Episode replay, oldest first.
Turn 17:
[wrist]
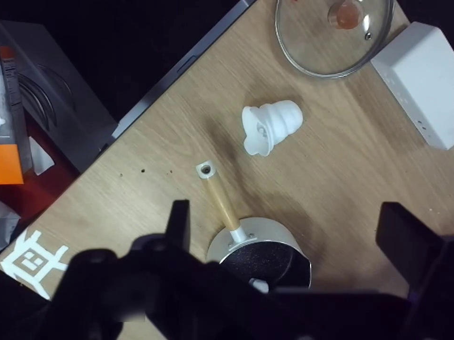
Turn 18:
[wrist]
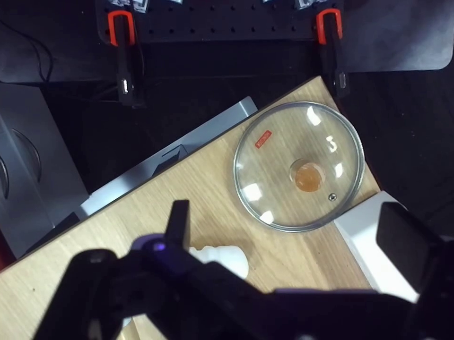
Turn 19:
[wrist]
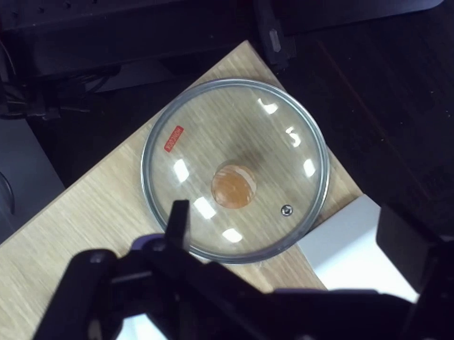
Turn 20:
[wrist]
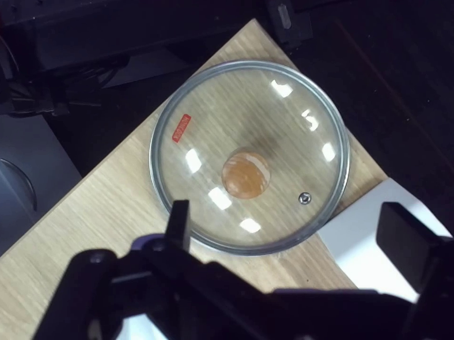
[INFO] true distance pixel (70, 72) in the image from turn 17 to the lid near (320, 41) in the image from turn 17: 876 mm
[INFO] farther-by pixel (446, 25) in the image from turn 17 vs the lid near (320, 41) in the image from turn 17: 870 mm
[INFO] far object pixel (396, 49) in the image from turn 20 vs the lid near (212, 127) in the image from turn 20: pixel (396, 49) in the image from turn 20
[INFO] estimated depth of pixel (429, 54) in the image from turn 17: 483 mm
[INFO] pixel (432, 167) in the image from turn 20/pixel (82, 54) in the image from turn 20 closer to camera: pixel (82, 54) in the image from turn 20
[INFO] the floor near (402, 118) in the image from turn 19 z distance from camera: 1172 mm
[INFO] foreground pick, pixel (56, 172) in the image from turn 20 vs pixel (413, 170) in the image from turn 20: pixel (56, 172) in the image from turn 20
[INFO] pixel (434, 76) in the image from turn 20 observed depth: 1102 mm
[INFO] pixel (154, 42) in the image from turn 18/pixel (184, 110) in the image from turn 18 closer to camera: pixel (154, 42) in the image from turn 18
